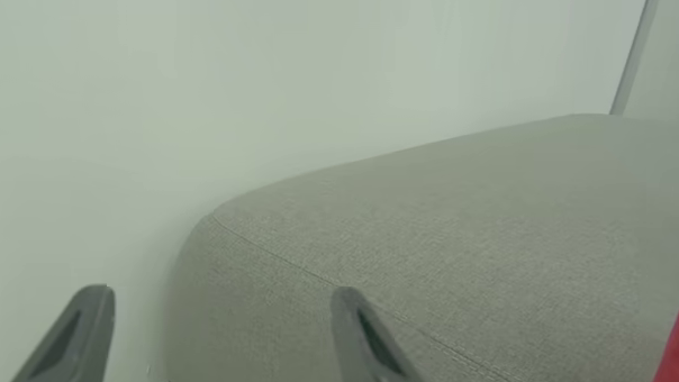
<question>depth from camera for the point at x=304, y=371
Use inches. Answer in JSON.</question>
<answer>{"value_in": 17.6}</answer>
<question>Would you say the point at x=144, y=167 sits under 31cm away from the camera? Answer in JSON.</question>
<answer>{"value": false}</answer>
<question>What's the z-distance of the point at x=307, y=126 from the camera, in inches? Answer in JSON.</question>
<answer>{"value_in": 30.1}</answer>
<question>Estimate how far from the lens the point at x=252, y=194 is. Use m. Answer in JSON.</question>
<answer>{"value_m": 0.605}</answer>
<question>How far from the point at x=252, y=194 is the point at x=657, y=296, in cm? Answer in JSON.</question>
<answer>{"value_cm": 37.2}</answer>
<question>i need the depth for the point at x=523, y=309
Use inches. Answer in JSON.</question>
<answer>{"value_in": 16.5}</answer>
